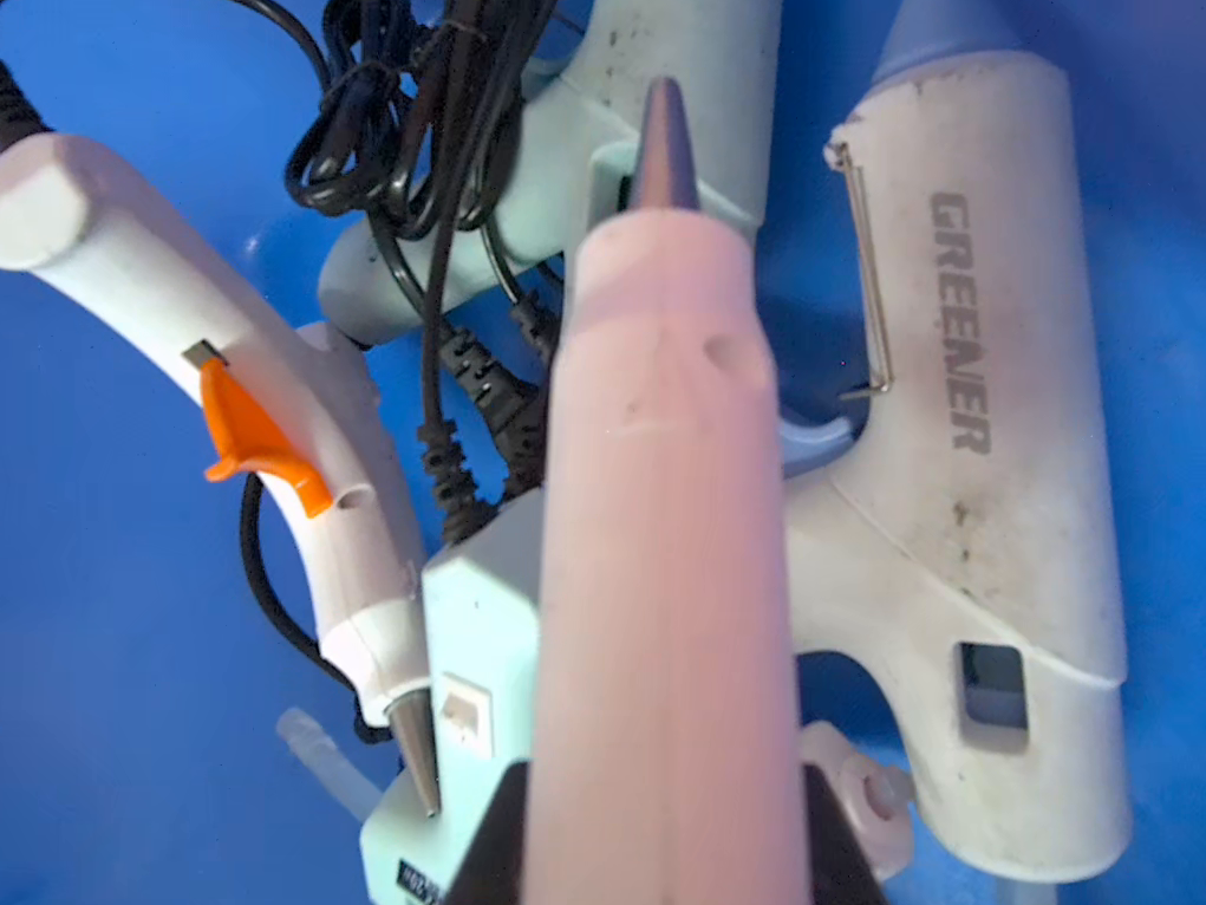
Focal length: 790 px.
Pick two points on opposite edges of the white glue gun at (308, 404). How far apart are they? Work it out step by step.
Real size ~ 4.9 cm
Endpoints: (215, 479), (363, 361)
Size in pixels = sqrt((363 - 215)**2 + (479 - 361)**2) = 189 px
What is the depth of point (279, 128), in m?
0.276
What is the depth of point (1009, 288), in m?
0.147
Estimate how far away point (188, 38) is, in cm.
23.9
